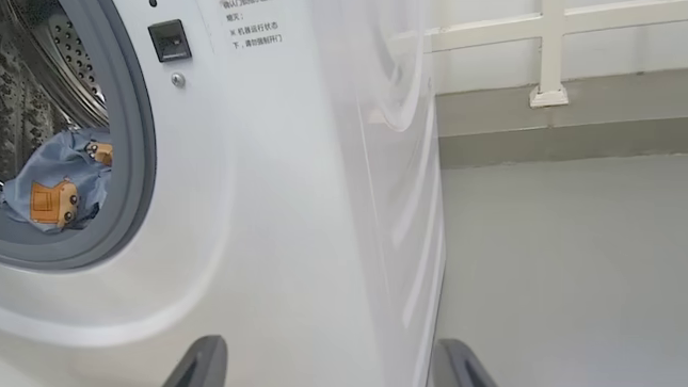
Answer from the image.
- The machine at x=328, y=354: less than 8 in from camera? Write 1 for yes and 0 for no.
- 0
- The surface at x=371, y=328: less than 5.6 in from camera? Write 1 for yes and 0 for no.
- 0
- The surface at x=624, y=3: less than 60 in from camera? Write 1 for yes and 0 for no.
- 1
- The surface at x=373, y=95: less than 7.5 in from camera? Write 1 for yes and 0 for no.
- 0
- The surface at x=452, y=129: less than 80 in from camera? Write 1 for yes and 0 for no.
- 1
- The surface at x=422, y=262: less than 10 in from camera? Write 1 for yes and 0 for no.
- 0
